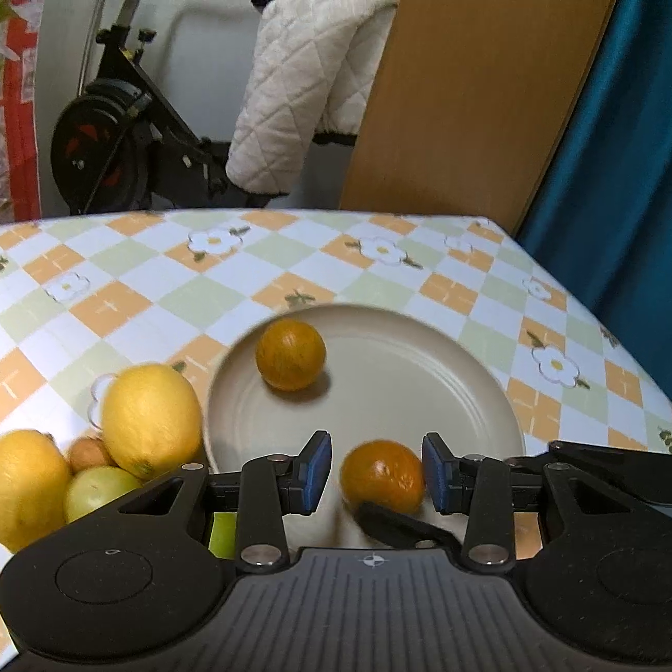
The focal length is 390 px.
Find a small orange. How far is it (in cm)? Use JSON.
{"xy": [291, 354], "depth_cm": 21.9}
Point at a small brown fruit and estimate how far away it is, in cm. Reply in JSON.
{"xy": [87, 454], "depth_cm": 14.9}
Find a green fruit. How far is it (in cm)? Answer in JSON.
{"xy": [100, 491], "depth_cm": 12.6}
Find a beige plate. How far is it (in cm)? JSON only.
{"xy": [425, 378], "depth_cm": 27.7}
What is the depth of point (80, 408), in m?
0.189
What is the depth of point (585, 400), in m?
0.319
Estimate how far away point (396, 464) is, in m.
0.164
